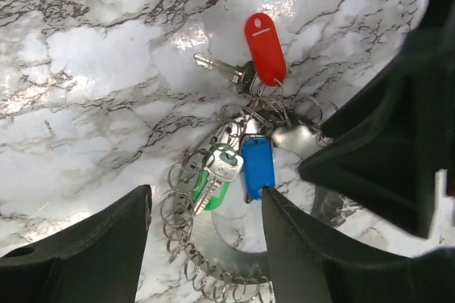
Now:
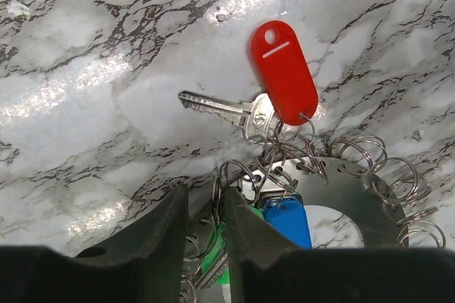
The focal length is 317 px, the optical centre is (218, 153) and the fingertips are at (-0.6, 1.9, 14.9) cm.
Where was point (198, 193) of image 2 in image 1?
[200, 130]
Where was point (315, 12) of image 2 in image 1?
[286, 12]
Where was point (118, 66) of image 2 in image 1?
[156, 30]
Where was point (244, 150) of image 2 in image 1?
[235, 101]
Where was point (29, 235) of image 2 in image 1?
[72, 151]
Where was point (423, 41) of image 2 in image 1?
[354, 41]
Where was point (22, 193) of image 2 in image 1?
[73, 116]
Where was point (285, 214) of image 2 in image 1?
[257, 147]
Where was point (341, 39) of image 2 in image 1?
[302, 32]
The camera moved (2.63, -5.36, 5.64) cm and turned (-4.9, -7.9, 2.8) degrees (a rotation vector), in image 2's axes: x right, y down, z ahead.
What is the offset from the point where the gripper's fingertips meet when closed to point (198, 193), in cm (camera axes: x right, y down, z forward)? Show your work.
Same point in image 1: (200, 130)
Lens distortion: small
With the camera's turn undone = (200, 130) rotated by (4.9, 7.9, -2.8) degrees = (242, 102)
Shift in y = 102 - 193 = -91 px
Pixels from centre = 102 - 153 = -51 px
Depth = (focal length × move down - pixels from centre × move ahead) / shift = (317 × (-5.36) - (-51) × 5.64) / (-91) = (-1699.12 - (-287.64)) / (-91) = -1411.48 / (-91) = 15.5 cm
Right of the camera = (x - centre x) × depth / focal length = (198 - 218) × 15.5 / 317 = -1.0 cm
Down from the camera = (y - centre y) × depth / focal length = (193 - 153) × 15.5 / 317 = 2.0 cm
Offset = (right, down, depth) - fingertips = (-1.0, 2.0, 15.5) - (-0.6, 1.9, 14.9) = (-0.4, 0.1, 0.6) cm
Would closing now pinch that exact spot? yes
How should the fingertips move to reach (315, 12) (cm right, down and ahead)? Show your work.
Same point in image 1: (286, 12)
Lens distortion: small
With the camera's turn undone = (286, 12) rotated by (4.9, 7.9, -2.8) degrees = (329, -33)
Shift in y = -33 - 12 = -45 px
Pixels from centre = -33 - 153 = -186 px
Depth = (focal length × move down - pixels from centre × move ahead) / shift = (317 × (-5.36) - (-186) × 5.64) / (-45) = (-1699.12 - (-1049.04)) / (-45) = -650.08 / (-45) = 14.4 cm
Right of the camera = (x - centre x) × depth / focal length = (315 - 218) × 14.4 / 317 = 4.4 cm
Down from the camera = (y - centre y) × depth / focal length = (12 - 153) × 14.4 / 317 = -6.4 cm
Offset = (right, down, depth) - fingertips = (4.4, -6.4, 14.4) - (-0.6, 1.9, 14.9) = (5.0, -8.3, -0.5) cm
Would closing now pinch that exact spot? no
